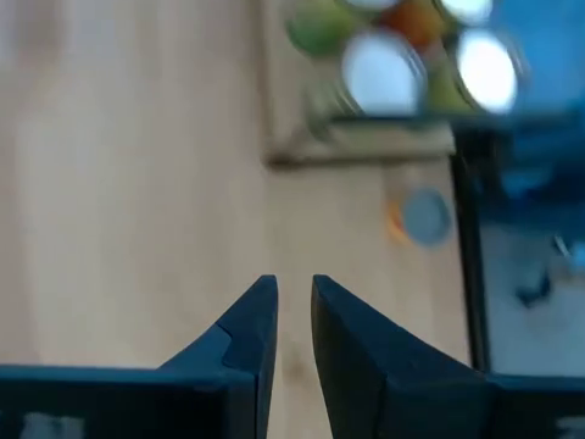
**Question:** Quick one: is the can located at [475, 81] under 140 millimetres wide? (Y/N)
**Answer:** Y

